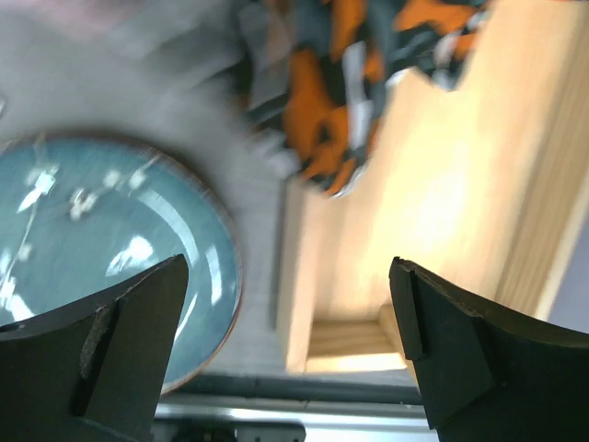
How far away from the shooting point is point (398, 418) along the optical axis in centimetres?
39.8

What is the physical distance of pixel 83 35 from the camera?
0.23 m

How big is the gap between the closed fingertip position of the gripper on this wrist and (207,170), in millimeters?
146

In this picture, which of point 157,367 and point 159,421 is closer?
point 157,367

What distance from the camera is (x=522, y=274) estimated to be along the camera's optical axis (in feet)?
1.10

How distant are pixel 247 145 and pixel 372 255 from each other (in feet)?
0.47

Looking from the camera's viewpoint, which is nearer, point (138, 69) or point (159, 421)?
point (138, 69)

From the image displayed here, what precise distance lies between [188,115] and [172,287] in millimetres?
161

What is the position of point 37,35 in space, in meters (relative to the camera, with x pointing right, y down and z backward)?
(-0.160, -0.115, -0.221)

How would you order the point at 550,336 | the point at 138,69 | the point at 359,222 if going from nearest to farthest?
1. the point at 550,336
2. the point at 138,69
3. the point at 359,222

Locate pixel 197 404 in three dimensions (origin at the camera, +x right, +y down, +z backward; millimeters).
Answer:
(-94, 176, -342)

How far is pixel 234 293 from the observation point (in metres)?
0.28

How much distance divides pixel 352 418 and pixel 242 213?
259mm

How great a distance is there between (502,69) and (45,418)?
13.67 inches

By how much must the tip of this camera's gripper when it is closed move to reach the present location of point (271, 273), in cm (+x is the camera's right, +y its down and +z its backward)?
(-1.8, 2.7, -15.9)

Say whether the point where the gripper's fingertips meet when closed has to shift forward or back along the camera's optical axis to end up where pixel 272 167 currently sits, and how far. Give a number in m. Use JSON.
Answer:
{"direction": "forward", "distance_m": 0.129}

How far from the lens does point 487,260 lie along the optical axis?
1.134 ft

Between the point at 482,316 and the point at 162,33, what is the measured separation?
24.7 cm

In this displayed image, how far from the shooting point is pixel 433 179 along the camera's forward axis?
1.009 ft

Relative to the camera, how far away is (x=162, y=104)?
248 mm

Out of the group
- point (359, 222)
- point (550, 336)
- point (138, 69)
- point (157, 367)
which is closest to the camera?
point (550, 336)

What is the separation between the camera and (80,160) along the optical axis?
0.23 m

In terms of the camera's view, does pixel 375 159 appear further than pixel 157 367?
Yes

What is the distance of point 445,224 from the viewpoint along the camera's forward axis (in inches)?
12.76

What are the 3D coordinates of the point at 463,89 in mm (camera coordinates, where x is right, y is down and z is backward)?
(135, -105, -288)

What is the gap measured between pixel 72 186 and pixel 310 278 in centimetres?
17.4

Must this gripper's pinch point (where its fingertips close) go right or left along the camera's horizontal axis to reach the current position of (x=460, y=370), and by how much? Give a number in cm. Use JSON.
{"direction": "right", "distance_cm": 4.5}
